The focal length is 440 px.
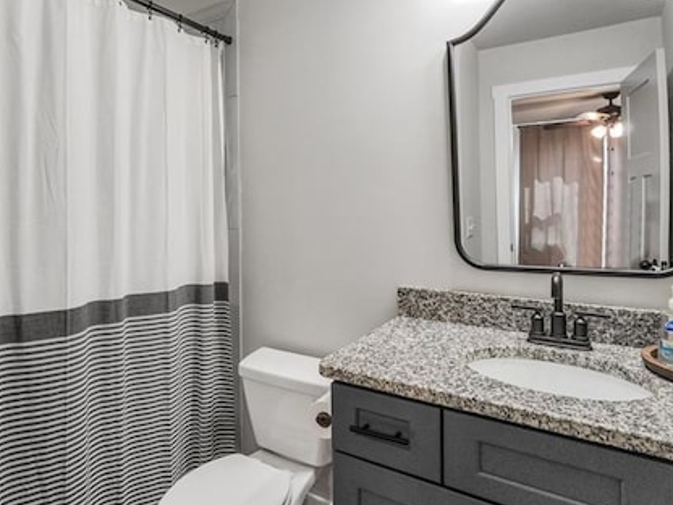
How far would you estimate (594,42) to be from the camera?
1.32m

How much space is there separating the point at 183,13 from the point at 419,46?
1271 millimetres

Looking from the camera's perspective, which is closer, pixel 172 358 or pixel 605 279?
pixel 605 279

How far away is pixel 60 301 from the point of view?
51.2 inches

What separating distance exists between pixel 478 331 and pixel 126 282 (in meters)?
1.21

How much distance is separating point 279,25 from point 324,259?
1.01m

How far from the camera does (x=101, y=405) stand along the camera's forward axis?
148 centimetres

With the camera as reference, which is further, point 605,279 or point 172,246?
point 172,246

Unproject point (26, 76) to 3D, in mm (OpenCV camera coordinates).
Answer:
(-918, -519, 1183)

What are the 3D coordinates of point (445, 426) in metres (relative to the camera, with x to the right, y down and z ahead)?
(0.22, 0.36, 0.99)

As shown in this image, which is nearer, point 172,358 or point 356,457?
point 356,457

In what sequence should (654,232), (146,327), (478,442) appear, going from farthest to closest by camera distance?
(146,327) > (654,232) > (478,442)

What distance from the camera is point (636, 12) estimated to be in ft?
4.14

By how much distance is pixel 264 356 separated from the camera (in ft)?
5.86

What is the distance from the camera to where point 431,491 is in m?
1.01

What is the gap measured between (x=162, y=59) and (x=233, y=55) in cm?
38

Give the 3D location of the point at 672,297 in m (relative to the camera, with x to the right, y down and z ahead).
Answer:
(0.86, 0.11, 1.26)

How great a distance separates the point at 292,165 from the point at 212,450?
1.26 meters

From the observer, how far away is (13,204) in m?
1.19

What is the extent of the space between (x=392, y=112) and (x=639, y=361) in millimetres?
1028

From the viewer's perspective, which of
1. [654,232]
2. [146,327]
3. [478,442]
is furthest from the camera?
[146,327]

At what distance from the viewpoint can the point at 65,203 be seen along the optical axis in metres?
1.29

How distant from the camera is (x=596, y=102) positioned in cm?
132
